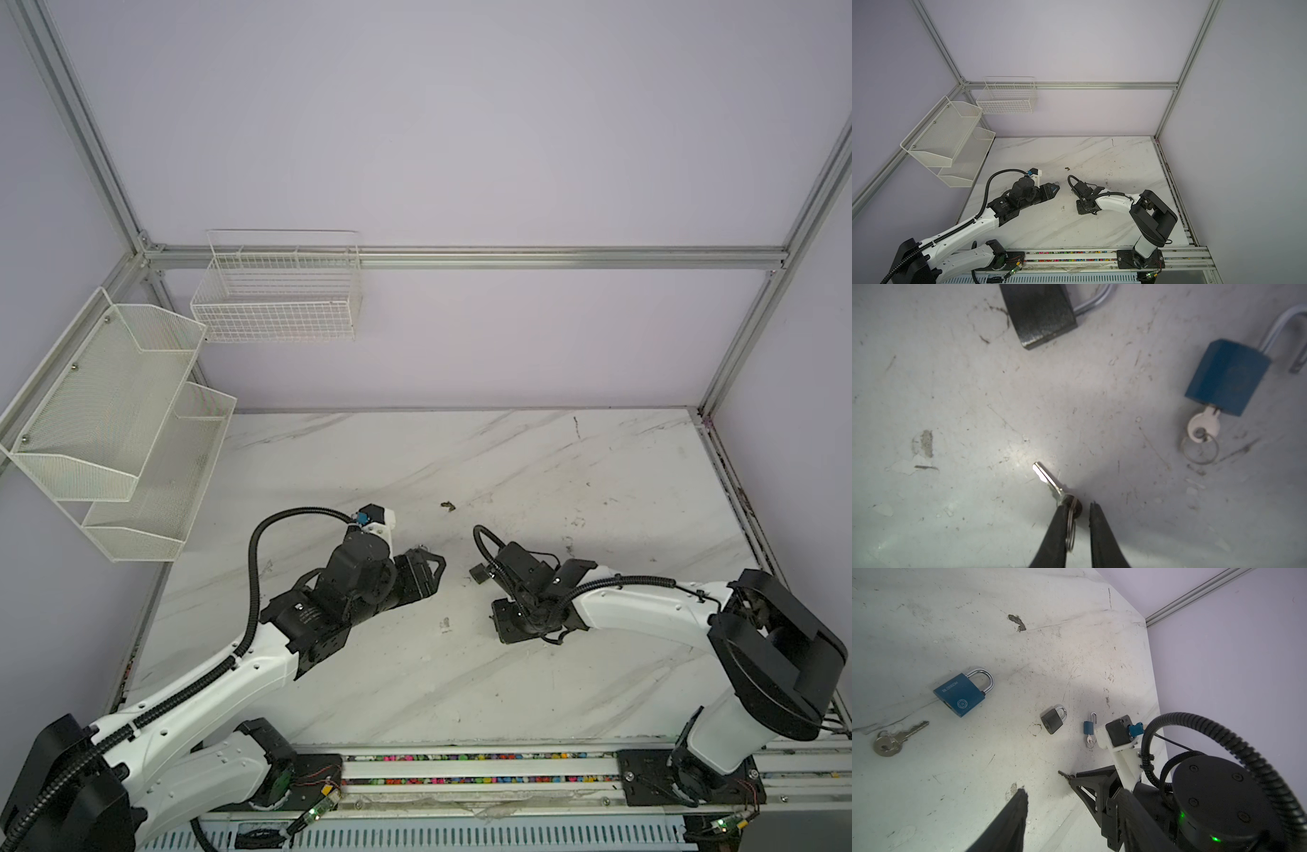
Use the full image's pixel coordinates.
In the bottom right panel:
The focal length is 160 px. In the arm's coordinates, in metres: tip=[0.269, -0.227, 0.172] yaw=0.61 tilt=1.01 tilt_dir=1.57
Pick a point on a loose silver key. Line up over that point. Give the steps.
Loose silver key: at (896, 737)
Where the gripper would land: (991, 780)
Error right in the image ≈ -0.091 m
Error up in the image ≈ 0.043 m
Image right, in the arm's axes = (cos(yaw), sin(yaw)) = (cos(0.61), sin(0.61)) = (0.820, 0.573)
Image up, in the arm's axes = (-sin(yaw), cos(yaw)) = (-0.573, 0.820)
Move = error right · image right + error up · image up = -0.091 · (0.820, 0.573) + 0.043 · (-0.573, 0.820) = (-0.099, -0.017) m
Target = tip + move = (0.269, -0.227) + (-0.099, -0.017) = (0.170, -0.244) m
Distance to move = √((-0.099)² + (-0.017)²) = 0.100 m
Lined up before the move (within 0.02 m)? 0.100 ≥ 0.02, so no
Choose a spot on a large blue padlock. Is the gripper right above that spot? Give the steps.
Large blue padlock: at (962, 695)
Where the gripper would land: (991, 780)
Error right in the image ≈ -0.047 m
Error up in the image ≈ 0.090 m
Image right, in the arm's axes = (cos(yaw), sin(yaw)) = (cos(0.61), sin(0.61)) = (0.820, 0.573)
Image up, in the arm's axes = (-sin(yaw), cos(yaw)) = (-0.573, 0.820)
Move = error right · image right + error up · image up = -0.047 · (0.820, 0.573) + 0.090 · (-0.573, 0.820) = (-0.090, 0.047) m
Target = tip + move = (0.269, -0.227) + (-0.090, 0.047) = (0.179, -0.180) m
Distance to move = √((-0.090)² + 0.047²) = 0.102 m
Lined up (within 0.02 m)? 0.102 ≥ 0.02, so no
